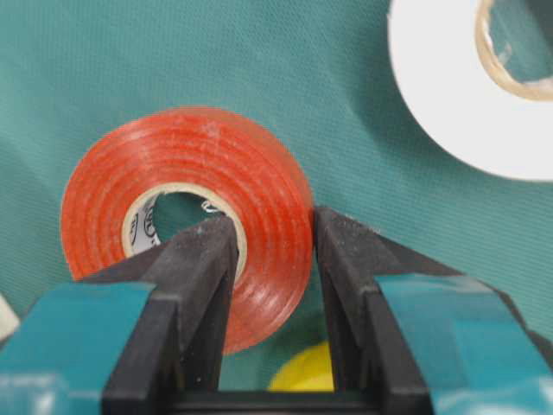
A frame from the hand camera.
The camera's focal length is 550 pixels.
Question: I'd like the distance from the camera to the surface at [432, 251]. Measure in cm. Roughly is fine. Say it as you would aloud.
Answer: seventeen centimetres

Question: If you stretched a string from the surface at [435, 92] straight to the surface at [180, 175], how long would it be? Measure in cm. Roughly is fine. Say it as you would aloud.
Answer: seven centimetres

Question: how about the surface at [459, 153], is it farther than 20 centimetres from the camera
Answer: no

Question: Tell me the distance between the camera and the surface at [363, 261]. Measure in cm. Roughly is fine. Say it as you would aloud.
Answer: twelve centimetres

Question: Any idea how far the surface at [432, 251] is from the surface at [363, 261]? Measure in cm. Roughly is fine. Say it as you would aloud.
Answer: six centimetres

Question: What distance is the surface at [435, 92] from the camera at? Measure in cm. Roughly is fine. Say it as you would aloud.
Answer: thirteen centimetres

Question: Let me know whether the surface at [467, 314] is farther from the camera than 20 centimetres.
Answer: no

